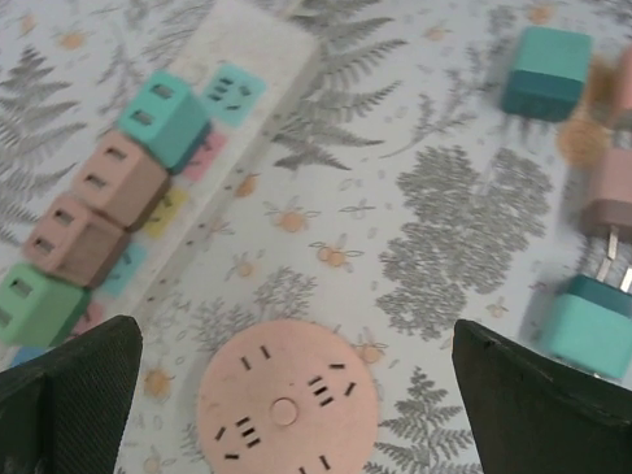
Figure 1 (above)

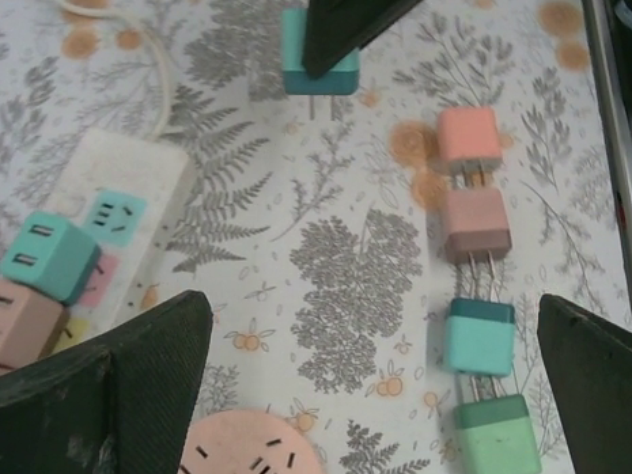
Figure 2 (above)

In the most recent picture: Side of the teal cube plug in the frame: left.
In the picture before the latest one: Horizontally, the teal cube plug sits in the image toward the right.
